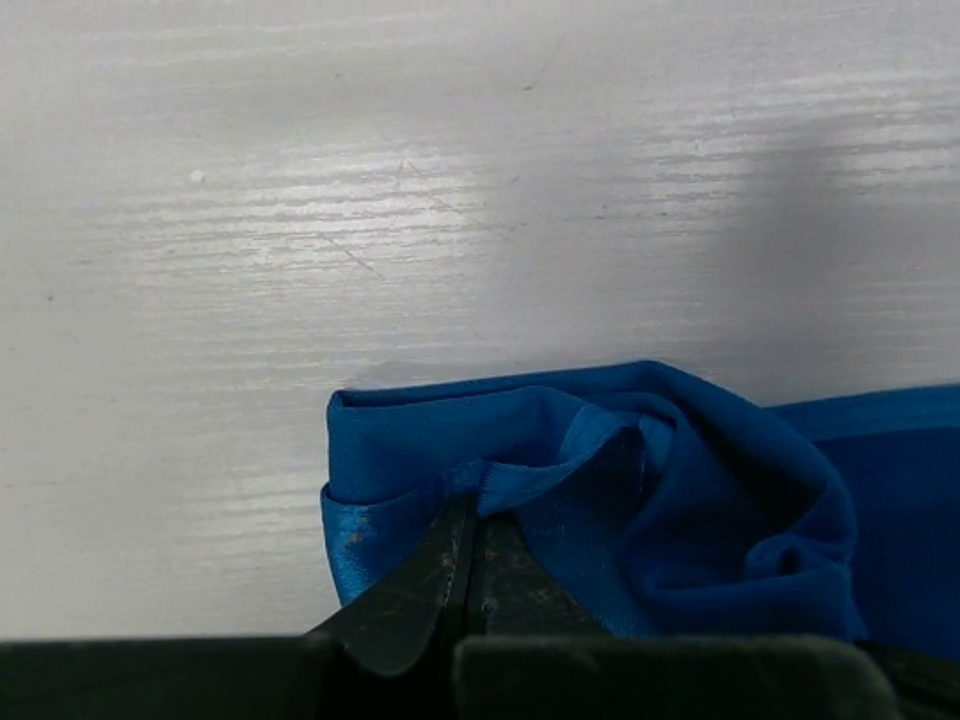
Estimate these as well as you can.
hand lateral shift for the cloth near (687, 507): right: 4.3 cm
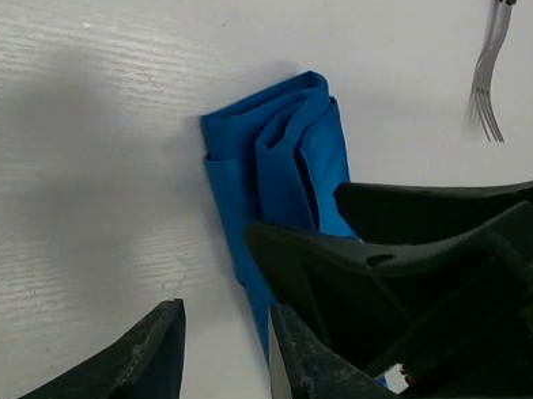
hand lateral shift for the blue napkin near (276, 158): right: 2.0 cm
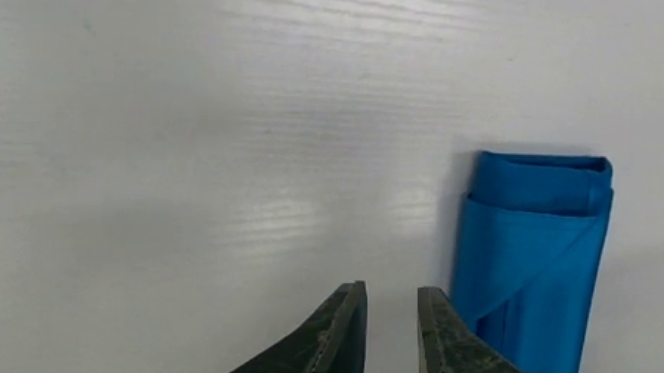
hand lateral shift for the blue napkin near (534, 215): right: 5.8 cm
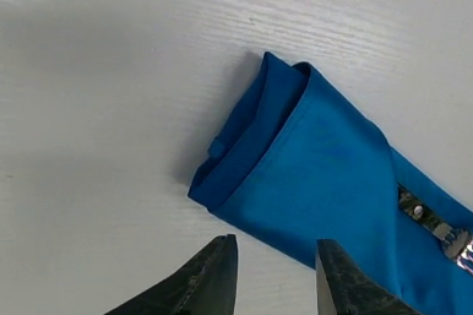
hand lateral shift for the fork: right: 12.3 cm
